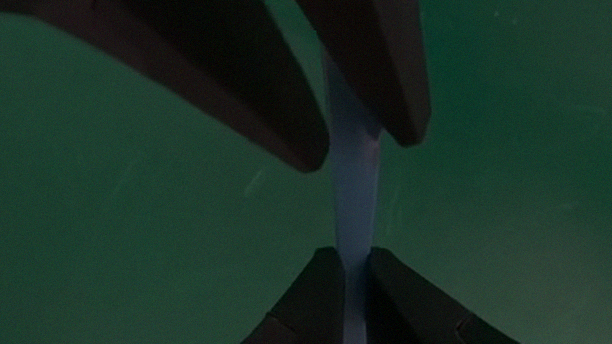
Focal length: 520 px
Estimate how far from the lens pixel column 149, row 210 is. 19.7cm
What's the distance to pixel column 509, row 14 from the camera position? 14.7cm
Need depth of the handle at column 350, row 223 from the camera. 10.2cm
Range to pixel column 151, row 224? 19.8cm
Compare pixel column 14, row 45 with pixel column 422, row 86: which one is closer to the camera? pixel column 422, row 86
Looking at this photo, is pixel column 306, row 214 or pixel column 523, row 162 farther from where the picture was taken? pixel column 306, row 214
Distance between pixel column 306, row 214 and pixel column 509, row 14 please 8.8cm
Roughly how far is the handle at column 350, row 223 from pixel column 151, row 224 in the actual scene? 11.7cm
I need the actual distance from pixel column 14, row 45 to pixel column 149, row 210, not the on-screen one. 8.3cm
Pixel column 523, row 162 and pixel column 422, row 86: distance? 7.8cm
